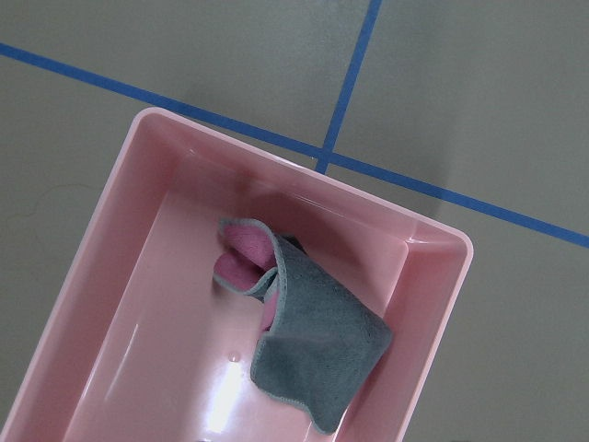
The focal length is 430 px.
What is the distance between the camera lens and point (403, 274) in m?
0.385

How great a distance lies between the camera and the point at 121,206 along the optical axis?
303mm

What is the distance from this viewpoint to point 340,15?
394mm

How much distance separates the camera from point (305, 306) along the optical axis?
310 millimetres

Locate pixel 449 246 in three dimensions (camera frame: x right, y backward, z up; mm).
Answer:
(112, -311, -19)

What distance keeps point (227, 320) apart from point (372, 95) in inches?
9.62

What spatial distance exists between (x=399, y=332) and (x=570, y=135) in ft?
0.822

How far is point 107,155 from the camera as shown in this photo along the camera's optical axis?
1.256 feet

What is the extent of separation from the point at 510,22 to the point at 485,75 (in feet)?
0.188

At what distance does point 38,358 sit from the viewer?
10.79 inches

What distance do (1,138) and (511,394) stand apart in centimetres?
52.0

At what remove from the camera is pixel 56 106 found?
38.2 cm

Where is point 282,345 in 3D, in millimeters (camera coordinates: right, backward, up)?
(-11, -335, -99)

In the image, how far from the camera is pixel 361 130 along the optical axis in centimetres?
39.3

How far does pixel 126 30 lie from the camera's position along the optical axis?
1.266 ft

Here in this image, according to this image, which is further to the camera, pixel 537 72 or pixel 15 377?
pixel 537 72

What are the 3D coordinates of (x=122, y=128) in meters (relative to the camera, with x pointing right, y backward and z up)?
(-0.156, -0.384, 0.082)

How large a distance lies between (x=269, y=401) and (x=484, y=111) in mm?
331

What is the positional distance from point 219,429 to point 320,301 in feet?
0.544
